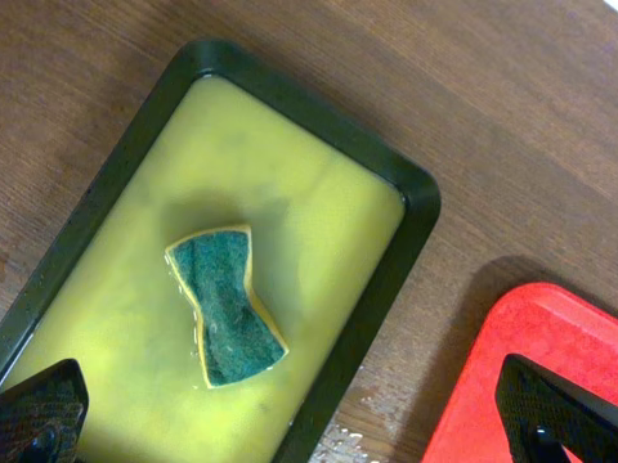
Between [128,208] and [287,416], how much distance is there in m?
0.172

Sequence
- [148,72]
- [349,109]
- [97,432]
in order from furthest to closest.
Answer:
[349,109] > [148,72] > [97,432]

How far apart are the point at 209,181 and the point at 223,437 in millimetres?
168

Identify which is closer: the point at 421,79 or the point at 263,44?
the point at 263,44

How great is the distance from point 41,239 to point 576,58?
42.5 centimetres

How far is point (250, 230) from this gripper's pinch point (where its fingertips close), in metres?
0.191

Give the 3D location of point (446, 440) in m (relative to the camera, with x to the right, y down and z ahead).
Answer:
(0.100, 0.153, 0.306)

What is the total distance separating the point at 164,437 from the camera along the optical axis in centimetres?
26.2

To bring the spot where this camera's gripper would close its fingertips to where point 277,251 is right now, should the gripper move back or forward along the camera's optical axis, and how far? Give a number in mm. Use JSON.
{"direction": "forward", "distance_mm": 188}

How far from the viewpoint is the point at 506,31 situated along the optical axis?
336mm

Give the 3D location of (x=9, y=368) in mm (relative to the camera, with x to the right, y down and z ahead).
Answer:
(-179, 82, 241)

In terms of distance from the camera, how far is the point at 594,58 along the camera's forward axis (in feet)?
1.159

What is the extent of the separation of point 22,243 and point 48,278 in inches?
1.61

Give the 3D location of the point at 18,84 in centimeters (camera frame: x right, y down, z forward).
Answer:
(-18.3, -9.3, 25.5)

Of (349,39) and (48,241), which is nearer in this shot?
(48,241)

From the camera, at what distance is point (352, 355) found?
0.870ft

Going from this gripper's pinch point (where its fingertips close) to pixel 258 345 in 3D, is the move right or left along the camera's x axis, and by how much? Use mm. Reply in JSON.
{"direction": "left", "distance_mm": 27}

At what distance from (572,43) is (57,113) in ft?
1.301

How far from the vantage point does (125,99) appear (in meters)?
0.269

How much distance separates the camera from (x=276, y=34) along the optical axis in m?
0.294

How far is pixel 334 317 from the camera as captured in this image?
0.950ft

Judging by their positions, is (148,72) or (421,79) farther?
(421,79)

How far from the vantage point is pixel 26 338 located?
242 millimetres

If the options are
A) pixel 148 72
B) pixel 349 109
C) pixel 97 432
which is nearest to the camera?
pixel 97 432

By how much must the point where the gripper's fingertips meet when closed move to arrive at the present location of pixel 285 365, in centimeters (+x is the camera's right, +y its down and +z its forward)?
(-1.2, 5.7, 18.6)

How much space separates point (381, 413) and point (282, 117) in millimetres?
220

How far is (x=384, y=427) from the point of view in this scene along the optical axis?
29.8 cm
